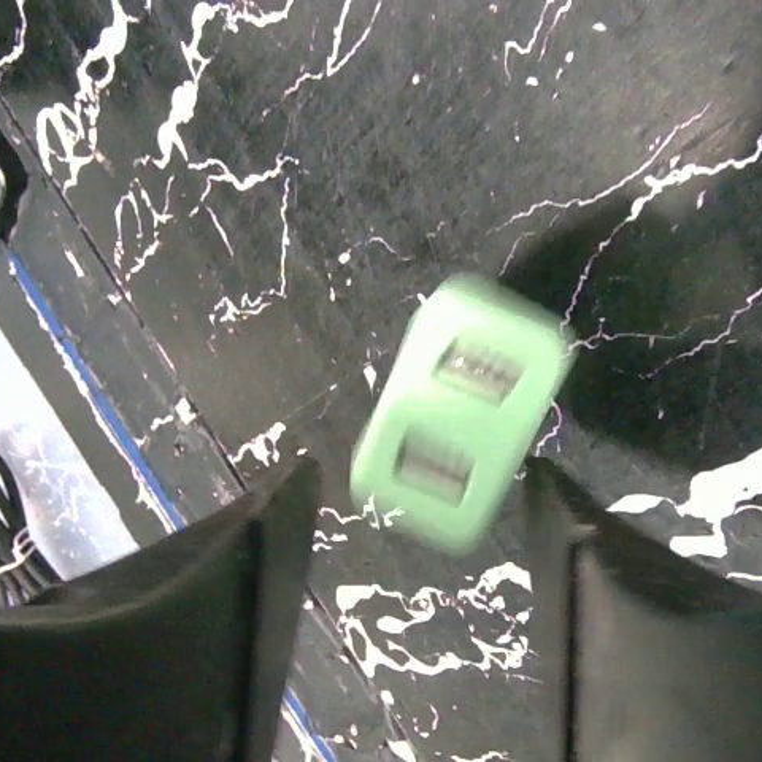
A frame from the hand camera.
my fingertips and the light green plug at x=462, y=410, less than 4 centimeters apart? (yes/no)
yes
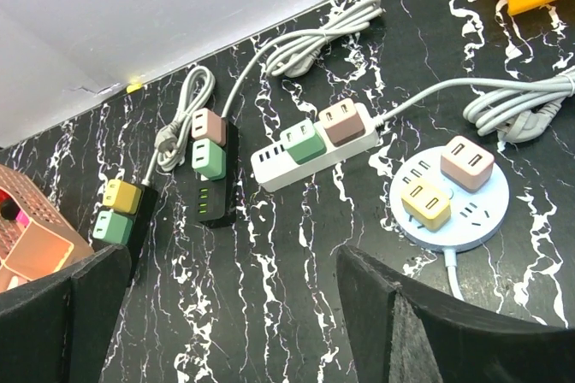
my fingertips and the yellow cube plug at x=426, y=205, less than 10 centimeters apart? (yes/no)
no
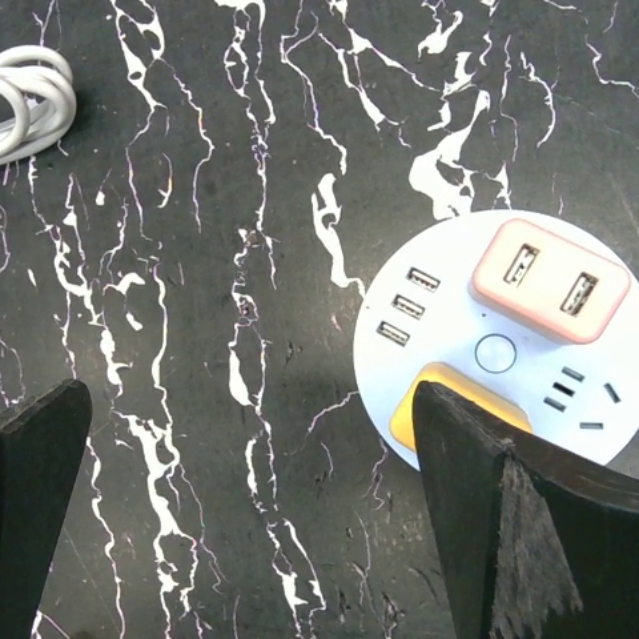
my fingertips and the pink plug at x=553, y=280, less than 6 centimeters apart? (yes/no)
no
